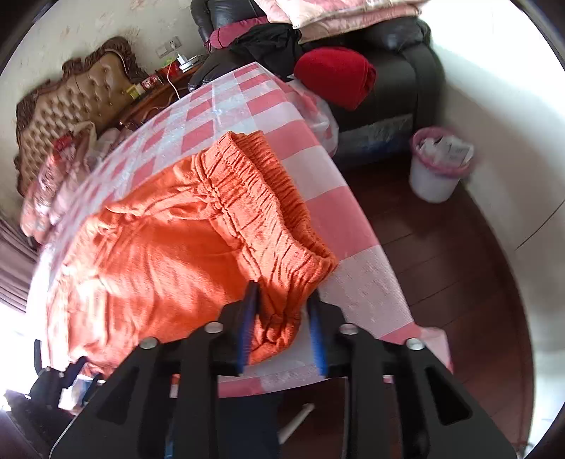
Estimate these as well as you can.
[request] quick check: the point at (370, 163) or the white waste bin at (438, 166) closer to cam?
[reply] The white waste bin at (438, 166) is closer.
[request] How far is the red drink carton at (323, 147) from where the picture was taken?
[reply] I can't find the red drink carton in this picture.
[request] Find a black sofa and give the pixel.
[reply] (396, 71)
